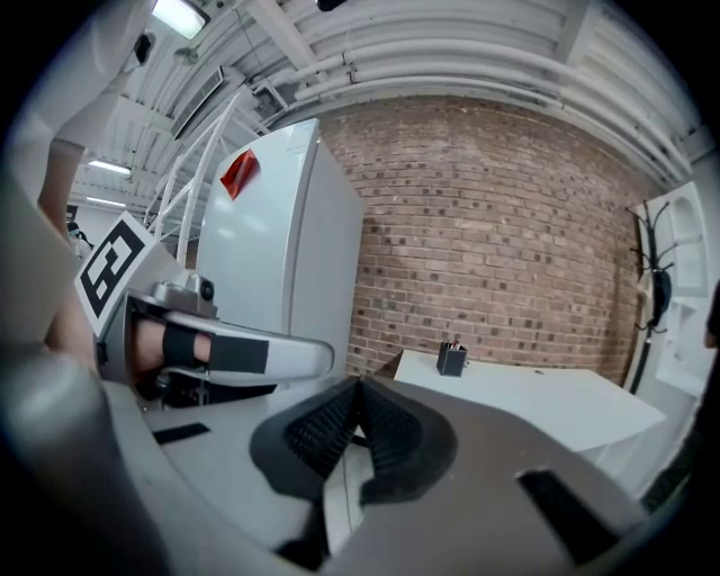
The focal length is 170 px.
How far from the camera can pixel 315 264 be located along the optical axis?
515mm

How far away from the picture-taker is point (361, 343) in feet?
3.161

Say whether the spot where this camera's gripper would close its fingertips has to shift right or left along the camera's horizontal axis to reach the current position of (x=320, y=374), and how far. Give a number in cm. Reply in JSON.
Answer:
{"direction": "left", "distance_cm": 2.0}

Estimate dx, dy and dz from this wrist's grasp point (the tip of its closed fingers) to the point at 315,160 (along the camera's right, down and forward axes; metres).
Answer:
(-0.119, -0.423, 0.305)

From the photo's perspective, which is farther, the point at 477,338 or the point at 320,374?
the point at 477,338

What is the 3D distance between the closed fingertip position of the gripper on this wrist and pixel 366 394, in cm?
1.9

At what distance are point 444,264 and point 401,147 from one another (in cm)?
79.9

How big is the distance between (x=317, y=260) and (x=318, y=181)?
0.789 feet

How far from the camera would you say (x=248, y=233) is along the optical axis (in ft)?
1.352

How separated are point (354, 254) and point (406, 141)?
2.794 ft

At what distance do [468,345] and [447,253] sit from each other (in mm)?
499

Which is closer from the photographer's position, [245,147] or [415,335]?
[245,147]

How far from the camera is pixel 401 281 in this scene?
0.898 metres

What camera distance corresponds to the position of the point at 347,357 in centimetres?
99.1

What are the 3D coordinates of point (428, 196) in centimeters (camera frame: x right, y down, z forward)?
(38.0, -52.4, 85.1)

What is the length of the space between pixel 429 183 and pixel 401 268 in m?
0.522

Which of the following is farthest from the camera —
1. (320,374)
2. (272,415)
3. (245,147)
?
(245,147)

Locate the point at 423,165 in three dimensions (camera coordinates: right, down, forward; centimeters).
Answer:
(37.8, -73.9, 85.4)

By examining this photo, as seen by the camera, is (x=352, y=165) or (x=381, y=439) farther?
(x=352, y=165)

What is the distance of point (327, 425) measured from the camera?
72 mm

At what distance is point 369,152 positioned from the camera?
37.58 inches

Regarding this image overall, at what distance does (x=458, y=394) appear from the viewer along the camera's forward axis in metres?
0.493

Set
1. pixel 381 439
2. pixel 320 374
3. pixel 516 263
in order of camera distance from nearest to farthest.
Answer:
pixel 381 439 → pixel 320 374 → pixel 516 263

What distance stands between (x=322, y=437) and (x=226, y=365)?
62 millimetres

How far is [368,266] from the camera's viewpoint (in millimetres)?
951

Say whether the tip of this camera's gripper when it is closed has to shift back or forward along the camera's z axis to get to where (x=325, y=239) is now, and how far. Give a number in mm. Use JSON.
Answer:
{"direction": "forward", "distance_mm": 446}

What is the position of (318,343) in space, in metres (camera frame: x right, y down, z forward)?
(-0.028, 0.036, 0.110)
